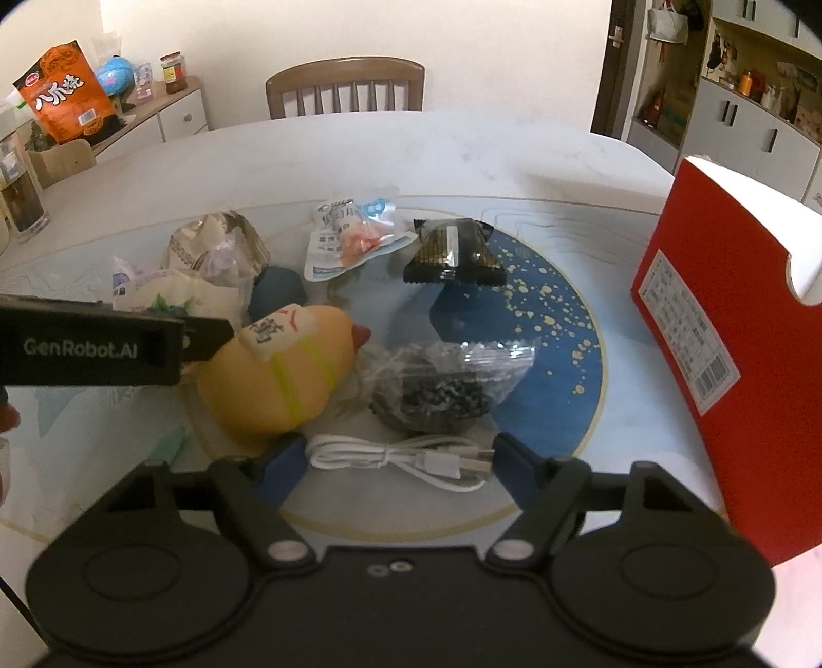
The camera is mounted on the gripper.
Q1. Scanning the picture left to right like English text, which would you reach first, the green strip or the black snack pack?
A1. the green strip

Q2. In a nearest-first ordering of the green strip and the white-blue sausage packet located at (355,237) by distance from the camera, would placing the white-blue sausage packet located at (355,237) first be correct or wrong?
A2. wrong

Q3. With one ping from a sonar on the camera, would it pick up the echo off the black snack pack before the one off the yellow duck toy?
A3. no

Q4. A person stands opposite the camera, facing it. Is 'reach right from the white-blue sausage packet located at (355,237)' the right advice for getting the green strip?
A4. yes

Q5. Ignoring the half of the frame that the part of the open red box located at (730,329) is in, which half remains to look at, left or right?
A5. left

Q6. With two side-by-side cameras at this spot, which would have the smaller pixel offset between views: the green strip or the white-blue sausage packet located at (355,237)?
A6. the white-blue sausage packet

